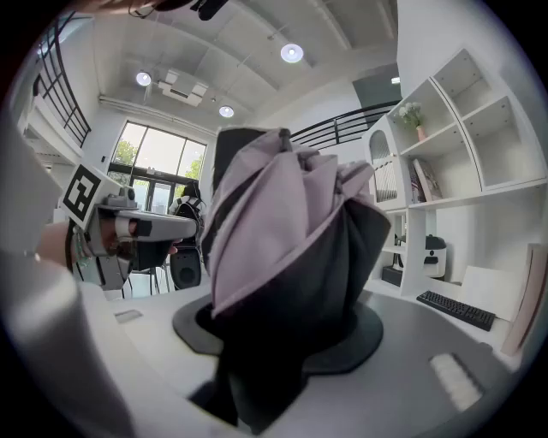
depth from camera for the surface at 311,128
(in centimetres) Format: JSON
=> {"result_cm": 288.6}
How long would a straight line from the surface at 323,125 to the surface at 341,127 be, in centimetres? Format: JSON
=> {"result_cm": 48.1}
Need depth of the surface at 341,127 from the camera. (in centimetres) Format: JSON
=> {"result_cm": 240.2}
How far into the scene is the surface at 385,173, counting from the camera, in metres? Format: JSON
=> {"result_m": 0.676}
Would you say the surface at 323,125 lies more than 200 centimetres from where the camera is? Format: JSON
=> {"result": true}
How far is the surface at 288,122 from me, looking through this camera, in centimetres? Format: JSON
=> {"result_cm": 343.2}
